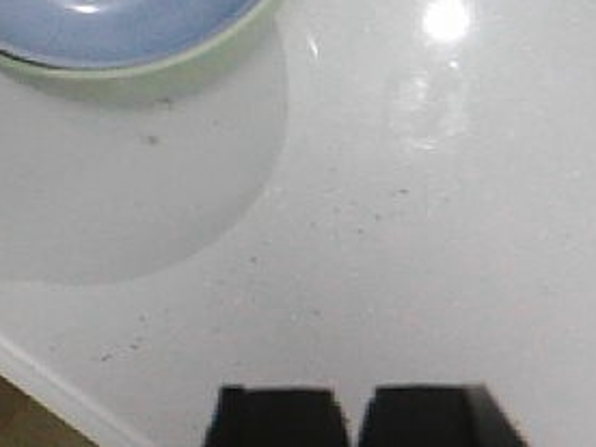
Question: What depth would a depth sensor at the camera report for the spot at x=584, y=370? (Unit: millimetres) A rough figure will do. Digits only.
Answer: 347

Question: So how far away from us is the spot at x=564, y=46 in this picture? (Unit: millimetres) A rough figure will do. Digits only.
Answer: 391

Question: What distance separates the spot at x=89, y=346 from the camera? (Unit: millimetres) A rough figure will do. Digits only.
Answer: 352

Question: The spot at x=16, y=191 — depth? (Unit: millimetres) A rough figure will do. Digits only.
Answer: 373

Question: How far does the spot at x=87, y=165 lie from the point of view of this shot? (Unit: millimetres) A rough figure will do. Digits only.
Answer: 376

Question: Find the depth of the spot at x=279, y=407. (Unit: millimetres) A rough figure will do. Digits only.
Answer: 107

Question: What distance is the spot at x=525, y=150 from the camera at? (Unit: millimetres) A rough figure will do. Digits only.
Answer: 376

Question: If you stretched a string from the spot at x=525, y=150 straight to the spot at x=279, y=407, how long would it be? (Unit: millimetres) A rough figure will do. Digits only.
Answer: 284

